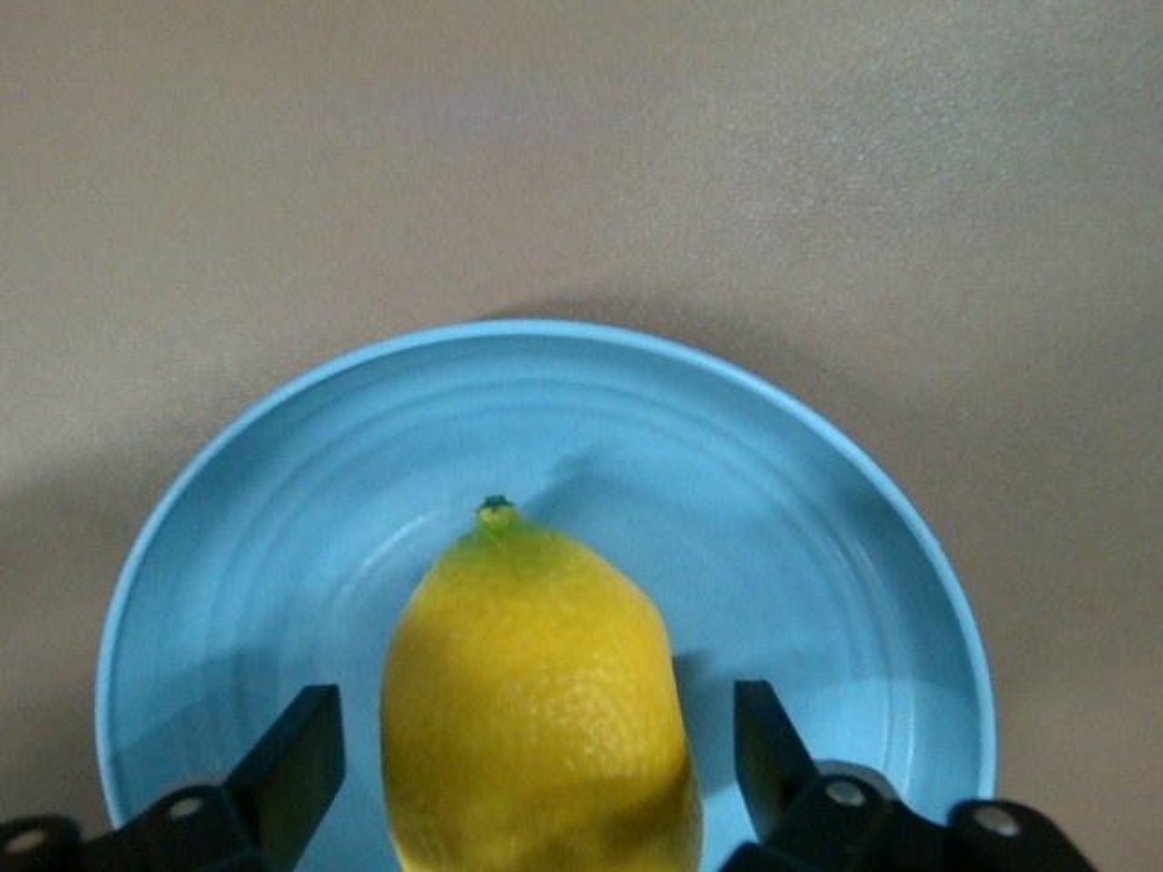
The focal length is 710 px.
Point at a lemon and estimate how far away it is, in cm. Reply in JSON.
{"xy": [540, 700], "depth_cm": 11.7}
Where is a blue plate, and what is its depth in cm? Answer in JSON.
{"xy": [764, 491], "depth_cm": 15.5}
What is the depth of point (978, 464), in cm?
16.5
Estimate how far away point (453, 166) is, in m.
0.159
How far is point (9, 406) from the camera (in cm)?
17.6
